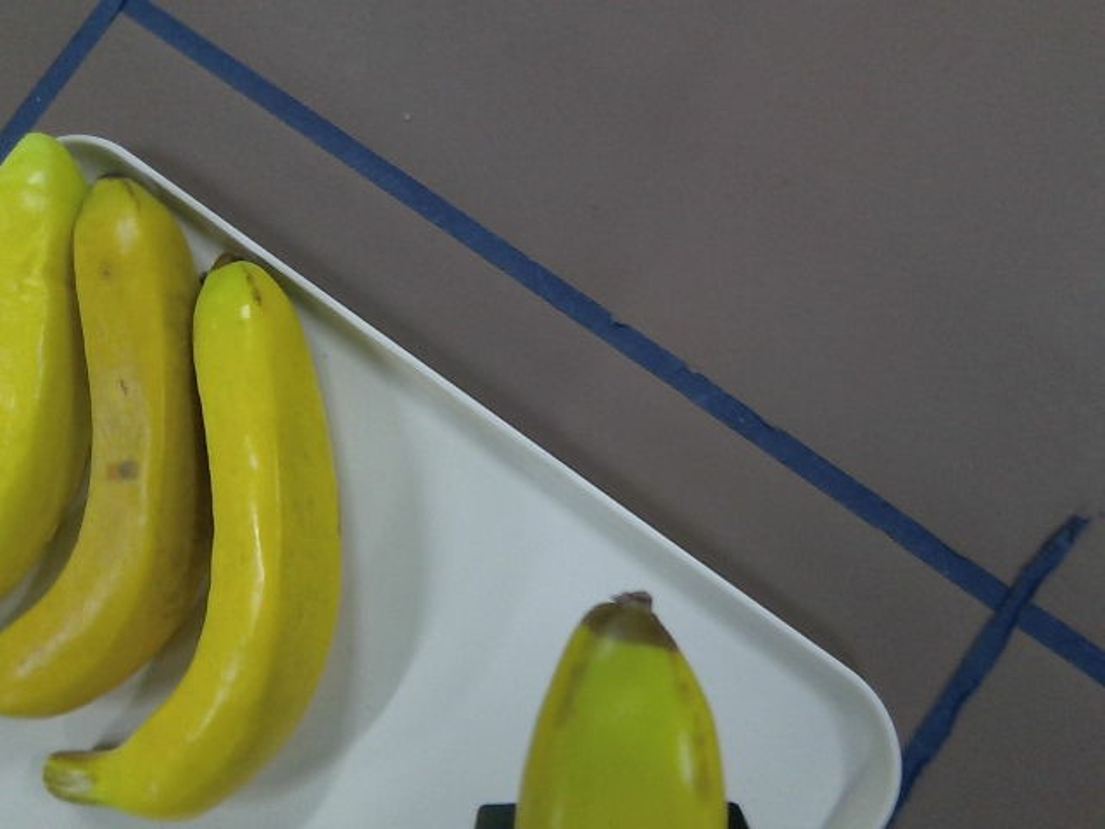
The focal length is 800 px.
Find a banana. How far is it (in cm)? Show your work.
Position in the image: (624, 746)
Opposite edges: (541, 710), (710, 710)
Size in the image = 710 − 541 = 169 px
Real size ≈ 3.4 cm
Distance = focal length × real size / size in the image = 800 × 3.4 / 169 = 16.1 cm
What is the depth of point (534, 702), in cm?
27.6
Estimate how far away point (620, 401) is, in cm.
28.8
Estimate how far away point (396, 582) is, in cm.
28.4
